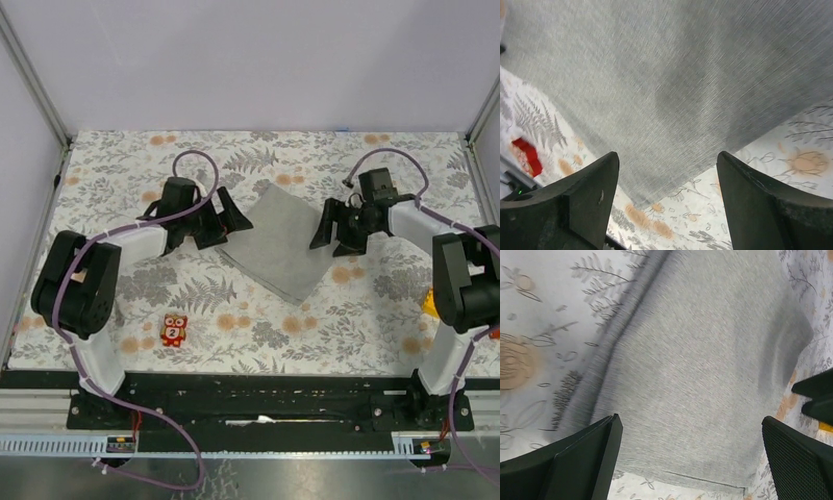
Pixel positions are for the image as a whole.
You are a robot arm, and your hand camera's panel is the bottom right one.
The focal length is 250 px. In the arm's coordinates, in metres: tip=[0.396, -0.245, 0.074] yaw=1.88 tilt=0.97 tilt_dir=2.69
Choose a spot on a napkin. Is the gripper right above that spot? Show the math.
Napkin: at (702, 361)
Going straight down, the gripper lands at: (634, 398)
Error right in the image ~ 0.072 m
Error up in the image ~ 0.022 m
Image right, in the arm's axes = (cos(yaw), sin(yaw)) = (cos(1.88), sin(1.88)) = (-0.304, 0.953)
Image up, in the arm's axes = (-sin(yaw), cos(yaw)) = (-0.953, -0.304)
Move = error right * image right + error up * image up = 0.072 * (-0.304, 0.953) + 0.022 * (-0.953, -0.304) = (-0.043, 0.062) m
Target = tip + move = (0.396, -0.245) + (-0.043, 0.062) = (0.353, -0.183) m
Distance to move = sqrt((-0.043)**2 + 0.062**2) = 0.075 m
Lined up (within 0.02 m)? 0.075 >= 0.02, so no
